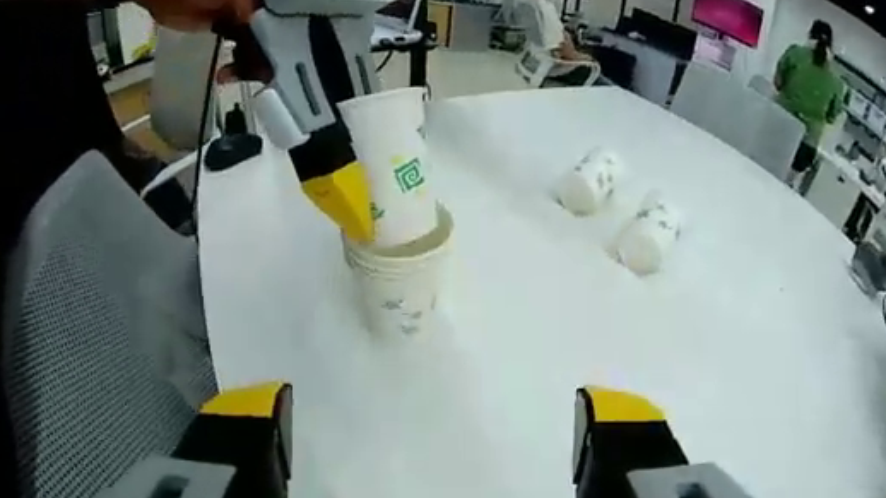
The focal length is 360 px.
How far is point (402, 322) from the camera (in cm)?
25.1
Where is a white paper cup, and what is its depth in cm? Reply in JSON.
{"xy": [385, 122], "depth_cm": 18.5}
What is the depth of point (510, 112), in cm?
71.0
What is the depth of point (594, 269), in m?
0.349
